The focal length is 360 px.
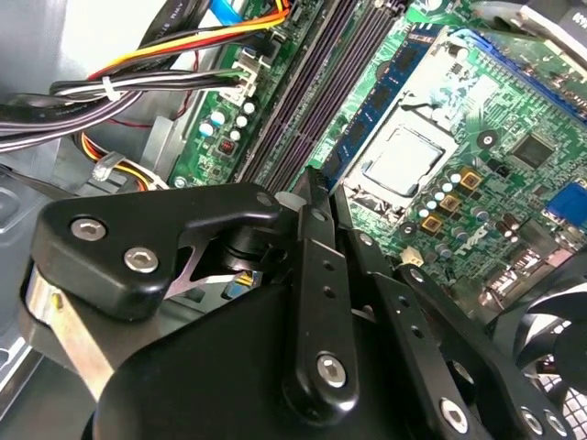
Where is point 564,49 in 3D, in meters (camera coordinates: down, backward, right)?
(-0.059, -0.126, 0.095)

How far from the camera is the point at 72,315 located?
0.226 feet

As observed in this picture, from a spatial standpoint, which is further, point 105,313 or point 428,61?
point 428,61

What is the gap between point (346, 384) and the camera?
6.4 cm

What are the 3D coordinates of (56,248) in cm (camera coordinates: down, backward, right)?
(0.6, -6.8, -4.4)

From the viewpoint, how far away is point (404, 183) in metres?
0.224

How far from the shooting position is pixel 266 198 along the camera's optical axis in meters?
0.119

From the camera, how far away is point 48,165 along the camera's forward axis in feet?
0.562

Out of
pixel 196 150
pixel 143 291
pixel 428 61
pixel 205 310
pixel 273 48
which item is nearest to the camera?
pixel 143 291

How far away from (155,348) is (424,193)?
206 mm

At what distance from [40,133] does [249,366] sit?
0.140m

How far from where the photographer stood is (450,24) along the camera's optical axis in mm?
181

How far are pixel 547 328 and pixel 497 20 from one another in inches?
6.40

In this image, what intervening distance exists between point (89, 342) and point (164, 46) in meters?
0.117

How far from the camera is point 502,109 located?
8.05 inches

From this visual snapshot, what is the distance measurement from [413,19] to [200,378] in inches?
7.47

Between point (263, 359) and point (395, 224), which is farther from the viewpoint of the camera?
point (395, 224)

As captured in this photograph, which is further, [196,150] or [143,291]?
[196,150]

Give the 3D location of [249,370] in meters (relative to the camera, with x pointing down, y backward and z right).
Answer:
(0.028, -0.066, -0.008)

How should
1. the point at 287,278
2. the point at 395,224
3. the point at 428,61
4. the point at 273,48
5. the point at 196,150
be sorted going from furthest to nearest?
the point at 395,224
the point at 196,150
the point at 428,61
the point at 273,48
the point at 287,278

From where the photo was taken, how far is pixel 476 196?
236 mm

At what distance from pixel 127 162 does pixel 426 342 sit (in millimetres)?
188

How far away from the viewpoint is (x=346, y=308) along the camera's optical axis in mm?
83
